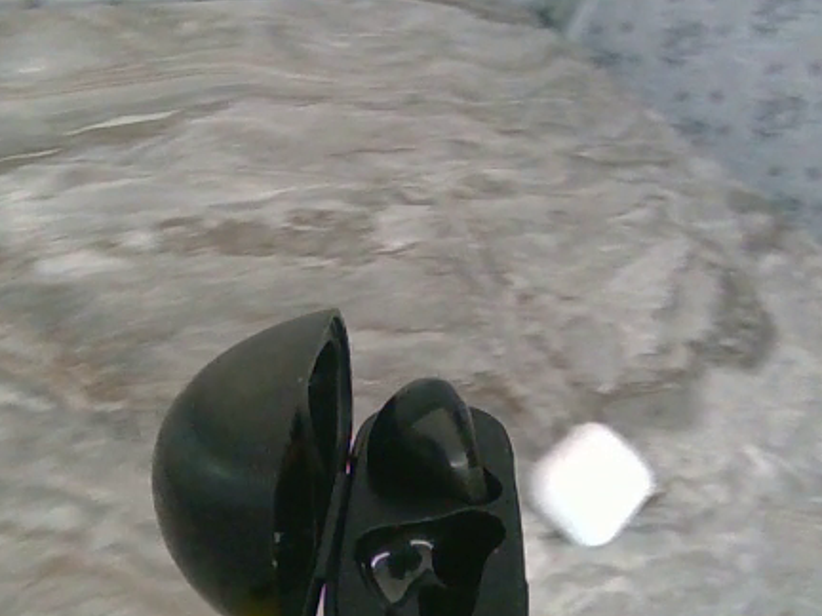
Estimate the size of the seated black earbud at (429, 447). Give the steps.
True size ≈ 1.5 cm
Edges: (429, 379), (429, 497)
Apparent size = 497 - 379 = 118 px
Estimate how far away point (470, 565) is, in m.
0.08
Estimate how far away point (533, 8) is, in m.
0.75
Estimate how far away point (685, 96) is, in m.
0.71
